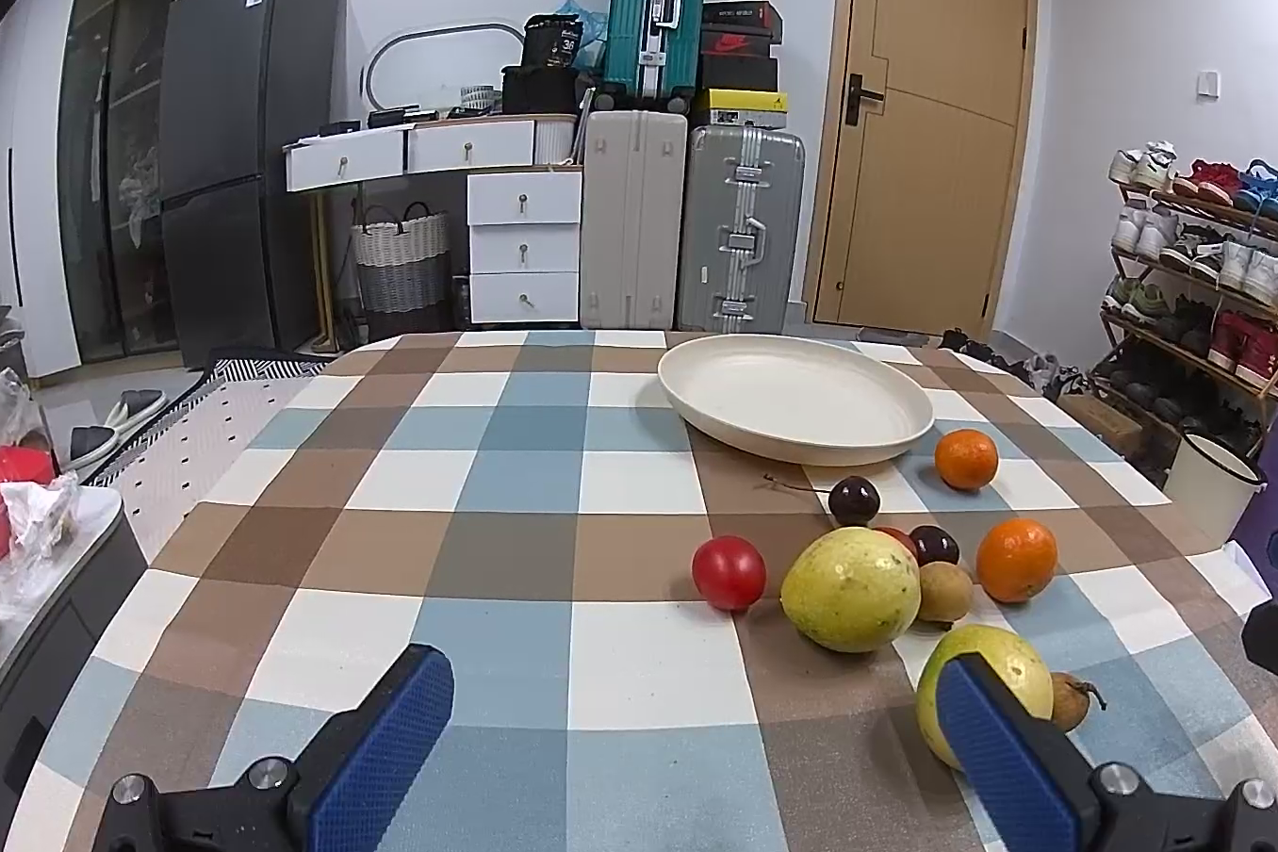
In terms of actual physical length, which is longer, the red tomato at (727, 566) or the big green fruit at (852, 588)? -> the big green fruit
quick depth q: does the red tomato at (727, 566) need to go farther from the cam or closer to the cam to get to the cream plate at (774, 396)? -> farther
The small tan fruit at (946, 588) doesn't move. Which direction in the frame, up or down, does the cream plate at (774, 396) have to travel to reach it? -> down
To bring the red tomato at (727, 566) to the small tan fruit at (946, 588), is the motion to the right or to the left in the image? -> right
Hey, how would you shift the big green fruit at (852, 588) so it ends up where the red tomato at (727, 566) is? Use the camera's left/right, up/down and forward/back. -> 4.9 cm left / 0.5 cm up / 3.3 cm forward
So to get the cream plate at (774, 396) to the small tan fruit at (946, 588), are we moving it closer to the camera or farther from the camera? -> closer
